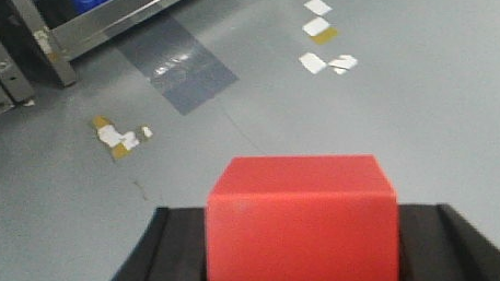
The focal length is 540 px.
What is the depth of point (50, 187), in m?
1.35
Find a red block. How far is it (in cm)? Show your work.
Location: (303, 229)
Edges: (208, 266), (398, 264)
Size in the image = √((398 − 208)² + (266 − 264)²) = 190 px
Real size ≈ 3.5 cm
Distance = focal length × real size ÷ size in the image = 540 × 3.5 ÷ 190 = 9.9 cm
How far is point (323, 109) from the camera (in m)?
1.34
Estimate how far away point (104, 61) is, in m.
1.47
